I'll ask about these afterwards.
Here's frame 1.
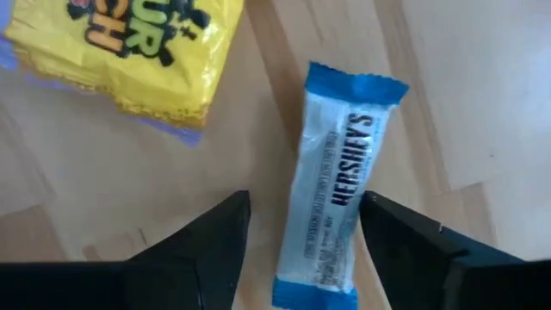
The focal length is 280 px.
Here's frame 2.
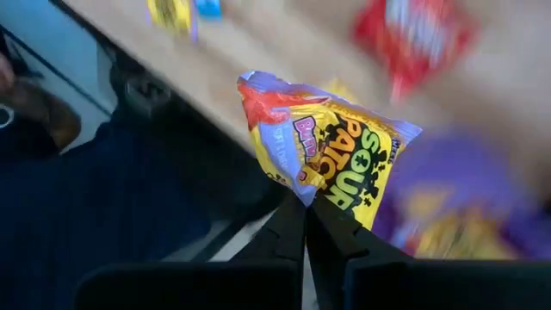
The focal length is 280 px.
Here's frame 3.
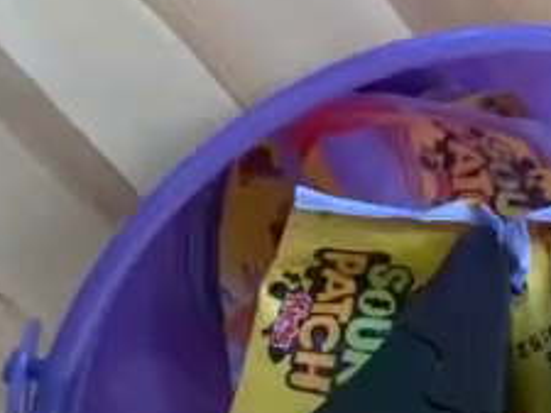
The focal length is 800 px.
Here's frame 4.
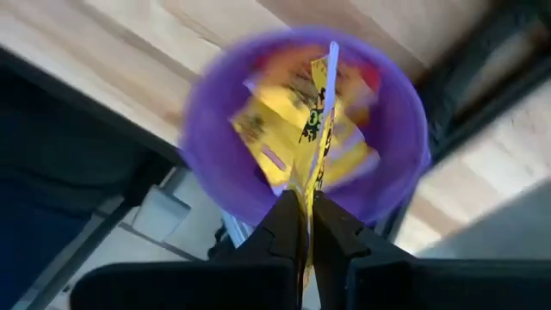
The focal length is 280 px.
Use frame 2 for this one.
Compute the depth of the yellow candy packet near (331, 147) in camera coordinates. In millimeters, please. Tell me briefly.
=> Around 104mm.
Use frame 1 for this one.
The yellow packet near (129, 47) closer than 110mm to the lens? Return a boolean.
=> True
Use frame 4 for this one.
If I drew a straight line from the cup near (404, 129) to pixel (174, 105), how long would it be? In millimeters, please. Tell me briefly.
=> They're about 230mm apart.
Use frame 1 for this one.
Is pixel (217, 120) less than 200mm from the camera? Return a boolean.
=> True
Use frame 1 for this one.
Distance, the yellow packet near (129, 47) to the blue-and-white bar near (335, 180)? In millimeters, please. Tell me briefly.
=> Approximately 73mm.
